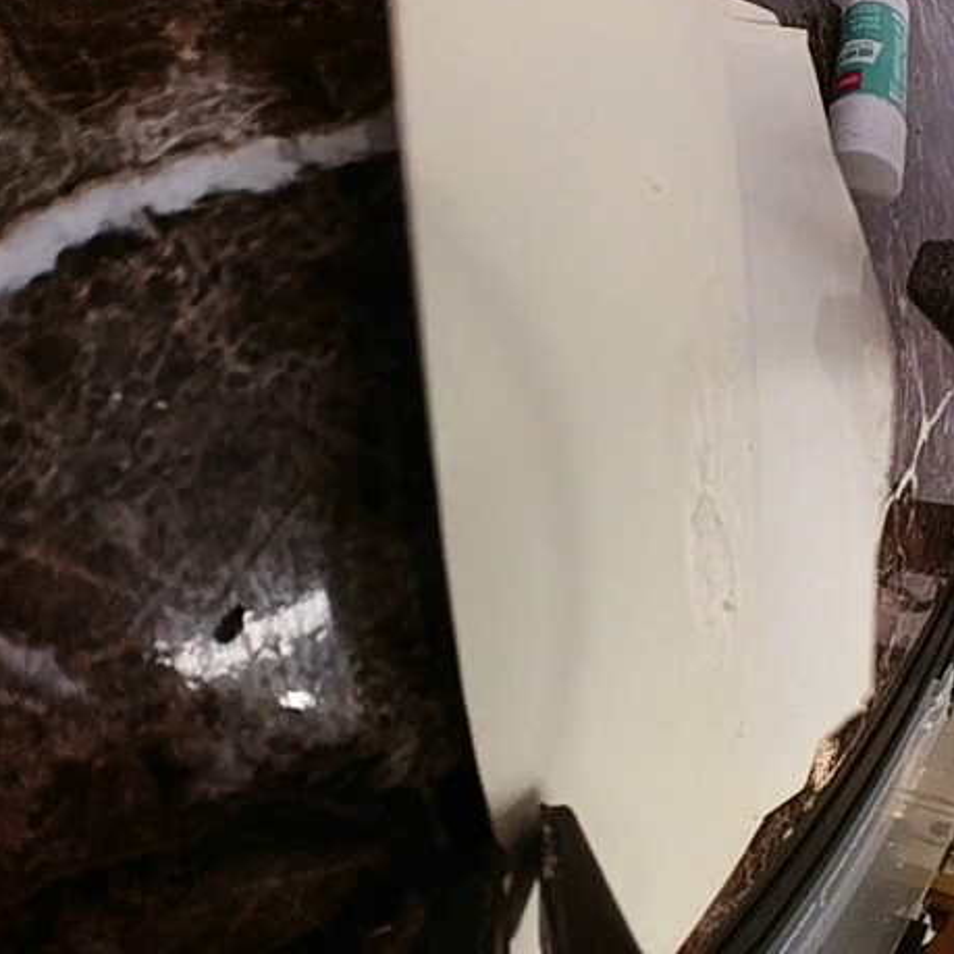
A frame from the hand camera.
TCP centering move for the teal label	Right: 10.3 cm, up: 12.5 cm.
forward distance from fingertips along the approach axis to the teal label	13.7 cm.
